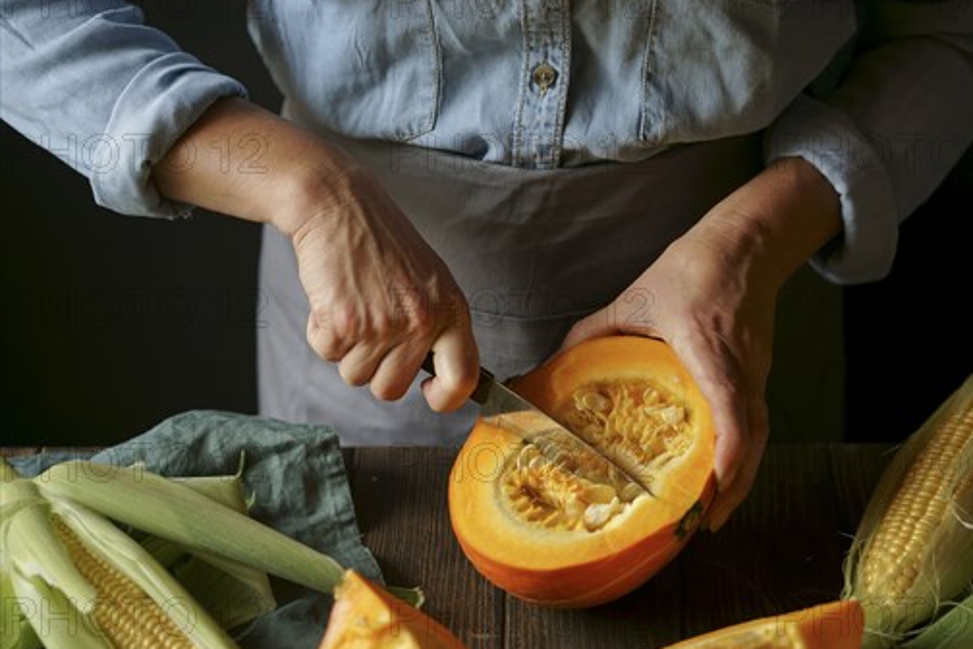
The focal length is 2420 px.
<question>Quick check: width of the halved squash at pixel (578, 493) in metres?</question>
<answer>about 0.16 m</answer>
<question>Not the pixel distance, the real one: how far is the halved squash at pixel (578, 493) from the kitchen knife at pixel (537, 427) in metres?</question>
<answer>about 0.05 m</answer>
